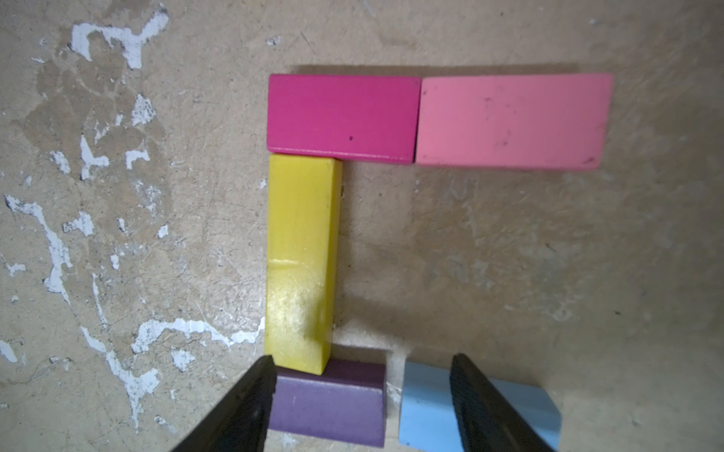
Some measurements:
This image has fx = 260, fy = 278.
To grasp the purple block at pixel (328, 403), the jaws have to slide left.
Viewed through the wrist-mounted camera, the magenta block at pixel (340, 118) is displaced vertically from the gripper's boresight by eight centimetres up.
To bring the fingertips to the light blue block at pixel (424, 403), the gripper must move three centimetres right, two centimetres down and zero centimetres forward.
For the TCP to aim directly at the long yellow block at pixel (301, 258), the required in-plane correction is three centimetres left and three centimetres up.
